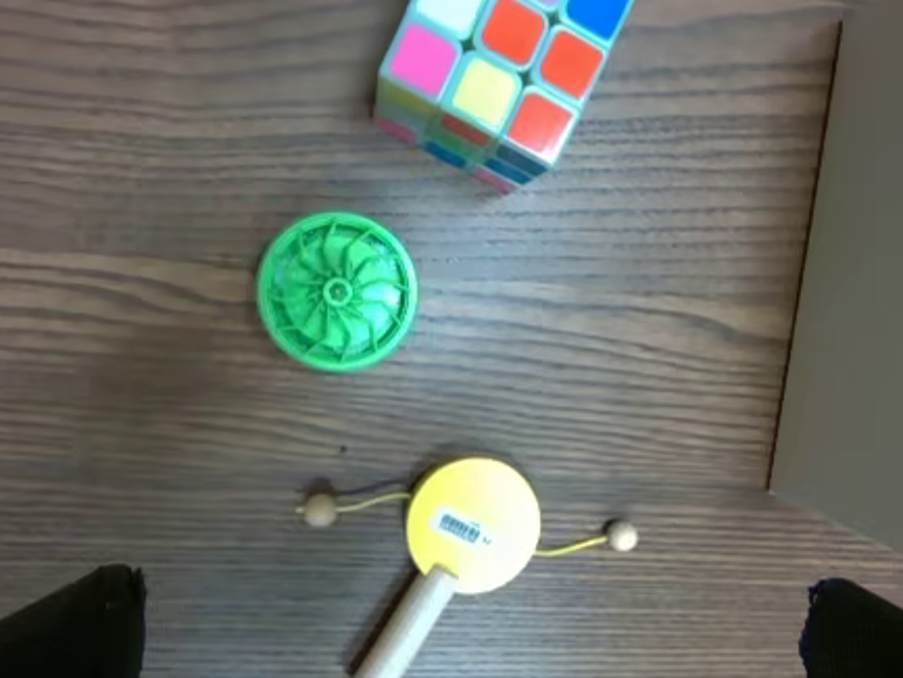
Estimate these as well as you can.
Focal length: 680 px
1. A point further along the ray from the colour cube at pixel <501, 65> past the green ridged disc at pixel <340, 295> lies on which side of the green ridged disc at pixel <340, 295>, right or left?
Left
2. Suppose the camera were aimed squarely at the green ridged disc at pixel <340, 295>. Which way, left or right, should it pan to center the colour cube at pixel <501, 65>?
Right
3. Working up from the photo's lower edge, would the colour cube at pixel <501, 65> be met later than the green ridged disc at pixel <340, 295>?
Yes
